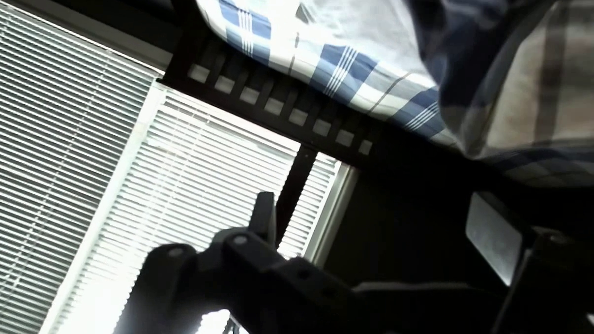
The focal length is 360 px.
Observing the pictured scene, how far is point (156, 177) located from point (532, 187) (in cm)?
161.4

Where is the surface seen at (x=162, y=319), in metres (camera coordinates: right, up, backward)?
(-0.031, -0.035, -0.083)

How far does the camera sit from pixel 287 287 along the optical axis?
0.285ft

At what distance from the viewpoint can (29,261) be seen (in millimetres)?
1395

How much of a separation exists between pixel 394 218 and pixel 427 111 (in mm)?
541

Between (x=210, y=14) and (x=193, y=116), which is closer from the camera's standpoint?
(x=210, y=14)

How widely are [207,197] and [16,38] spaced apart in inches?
36.15

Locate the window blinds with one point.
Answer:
[191,177]

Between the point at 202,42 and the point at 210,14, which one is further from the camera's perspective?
the point at 202,42

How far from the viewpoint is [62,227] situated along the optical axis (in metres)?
1.407

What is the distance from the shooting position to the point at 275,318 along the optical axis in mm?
98

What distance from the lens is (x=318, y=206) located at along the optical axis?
5.009 ft

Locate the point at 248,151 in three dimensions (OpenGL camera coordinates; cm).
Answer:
(-19.7, 6.4, -146.8)

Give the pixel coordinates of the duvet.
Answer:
(520, 88)

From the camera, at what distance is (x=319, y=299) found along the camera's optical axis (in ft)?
0.271

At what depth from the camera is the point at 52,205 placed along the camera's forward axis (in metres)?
1.401

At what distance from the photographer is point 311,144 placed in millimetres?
1474

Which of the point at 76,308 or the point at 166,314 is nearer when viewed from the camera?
the point at 166,314

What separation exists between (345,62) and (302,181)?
55.4 cm
